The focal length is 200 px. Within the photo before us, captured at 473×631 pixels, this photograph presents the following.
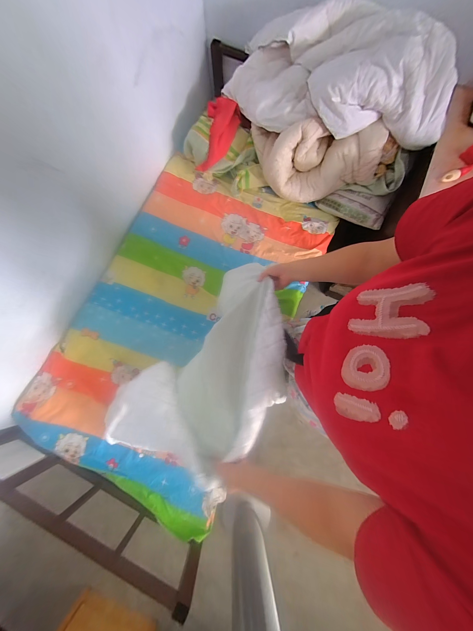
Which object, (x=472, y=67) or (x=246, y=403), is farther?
(x=472, y=67)

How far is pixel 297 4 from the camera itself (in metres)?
0.852

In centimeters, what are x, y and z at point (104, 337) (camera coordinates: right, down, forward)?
(-59.3, 9.8, 90.8)

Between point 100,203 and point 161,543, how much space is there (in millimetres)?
2012

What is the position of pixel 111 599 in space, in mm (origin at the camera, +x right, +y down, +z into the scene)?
(-725, 1642, 1172)

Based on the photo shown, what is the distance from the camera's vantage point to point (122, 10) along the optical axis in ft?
2.278

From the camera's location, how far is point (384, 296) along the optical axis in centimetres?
23.6

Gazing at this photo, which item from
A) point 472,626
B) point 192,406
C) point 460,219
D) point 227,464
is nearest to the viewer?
point 472,626

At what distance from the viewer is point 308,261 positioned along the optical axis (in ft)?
1.817

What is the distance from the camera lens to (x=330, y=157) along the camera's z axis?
90.9 centimetres

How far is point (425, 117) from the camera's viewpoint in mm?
711

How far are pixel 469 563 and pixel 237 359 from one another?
486mm

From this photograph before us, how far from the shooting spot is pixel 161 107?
1.021m

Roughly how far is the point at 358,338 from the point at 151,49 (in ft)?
4.534

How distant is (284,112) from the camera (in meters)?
0.894

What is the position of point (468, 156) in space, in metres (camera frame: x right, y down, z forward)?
(0.835, -0.574, 0.729)

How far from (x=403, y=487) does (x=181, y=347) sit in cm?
84.1

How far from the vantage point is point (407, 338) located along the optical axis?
0.704 feet

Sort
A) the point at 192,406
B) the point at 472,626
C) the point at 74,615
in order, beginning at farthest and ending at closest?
the point at 74,615 > the point at 192,406 > the point at 472,626

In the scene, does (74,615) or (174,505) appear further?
(74,615)

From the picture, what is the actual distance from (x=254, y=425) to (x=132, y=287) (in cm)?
80.2

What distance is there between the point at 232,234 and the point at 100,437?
1.085 metres

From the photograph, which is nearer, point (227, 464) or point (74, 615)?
point (227, 464)
